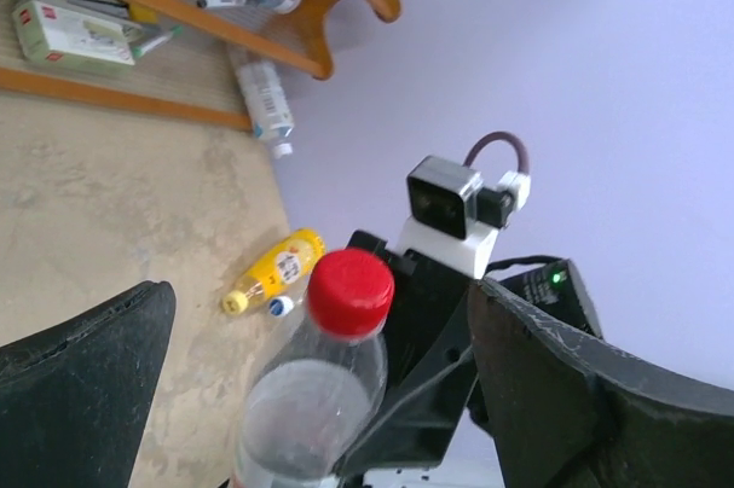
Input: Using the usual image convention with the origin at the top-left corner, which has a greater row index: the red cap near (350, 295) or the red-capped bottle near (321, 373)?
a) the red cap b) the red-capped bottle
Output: b
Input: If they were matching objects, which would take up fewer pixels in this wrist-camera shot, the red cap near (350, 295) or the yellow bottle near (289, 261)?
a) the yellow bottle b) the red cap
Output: a
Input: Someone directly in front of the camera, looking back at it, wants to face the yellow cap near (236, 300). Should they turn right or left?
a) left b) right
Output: b
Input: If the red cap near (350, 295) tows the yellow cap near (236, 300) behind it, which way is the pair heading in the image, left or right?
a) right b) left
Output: a
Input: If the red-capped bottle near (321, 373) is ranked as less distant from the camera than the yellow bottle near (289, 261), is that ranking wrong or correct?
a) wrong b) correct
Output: b
